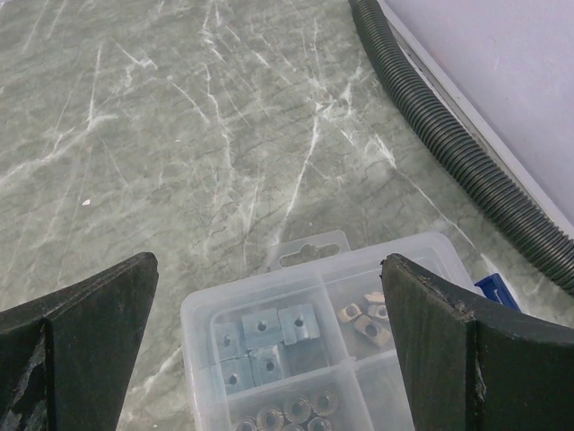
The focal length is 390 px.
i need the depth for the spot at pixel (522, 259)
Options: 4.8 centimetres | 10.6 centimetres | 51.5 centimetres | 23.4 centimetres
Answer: 23.4 centimetres
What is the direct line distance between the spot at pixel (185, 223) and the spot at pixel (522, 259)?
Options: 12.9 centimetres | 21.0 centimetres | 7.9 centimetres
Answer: 21.0 centimetres
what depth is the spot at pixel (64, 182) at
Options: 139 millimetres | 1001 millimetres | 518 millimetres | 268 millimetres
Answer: 268 millimetres
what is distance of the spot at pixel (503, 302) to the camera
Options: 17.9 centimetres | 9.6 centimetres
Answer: 17.9 centimetres
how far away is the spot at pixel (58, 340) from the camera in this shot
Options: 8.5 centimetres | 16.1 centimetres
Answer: 8.5 centimetres
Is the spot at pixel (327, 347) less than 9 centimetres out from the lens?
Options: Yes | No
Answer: No
